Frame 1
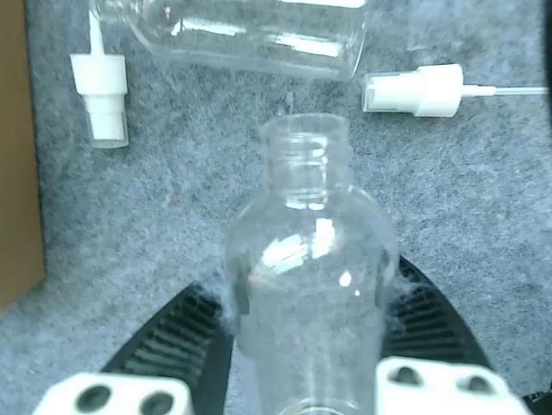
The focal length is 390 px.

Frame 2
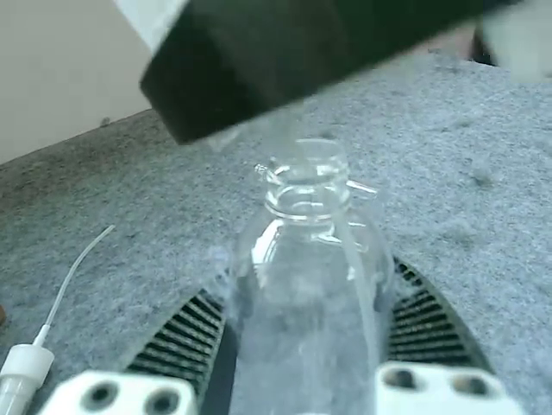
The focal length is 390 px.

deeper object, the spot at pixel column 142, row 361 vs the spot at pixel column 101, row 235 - the spot at pixel column 101, row 235
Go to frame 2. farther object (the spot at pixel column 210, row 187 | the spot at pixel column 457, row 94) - the spot at pixel column 457, row 94
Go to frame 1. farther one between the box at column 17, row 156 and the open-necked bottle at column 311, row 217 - the box
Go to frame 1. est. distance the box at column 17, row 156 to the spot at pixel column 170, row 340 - 141 mm
